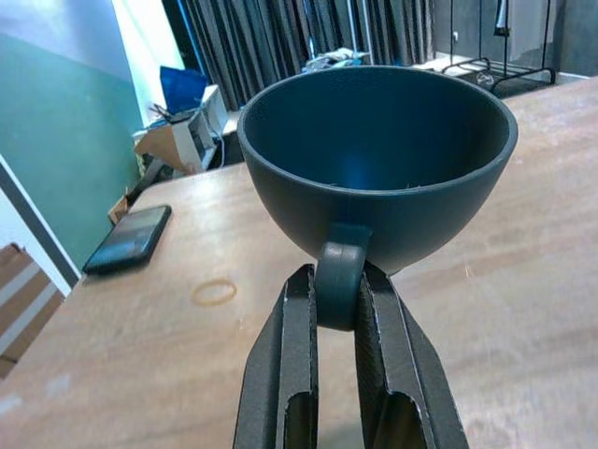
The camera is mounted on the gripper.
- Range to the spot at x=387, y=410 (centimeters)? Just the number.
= 6.8
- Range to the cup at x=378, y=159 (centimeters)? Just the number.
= 17.3
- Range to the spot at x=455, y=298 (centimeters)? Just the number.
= 26.7
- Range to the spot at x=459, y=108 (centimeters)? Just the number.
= 14.3
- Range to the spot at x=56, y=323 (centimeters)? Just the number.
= 36.2
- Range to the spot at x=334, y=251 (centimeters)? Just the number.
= 9.4
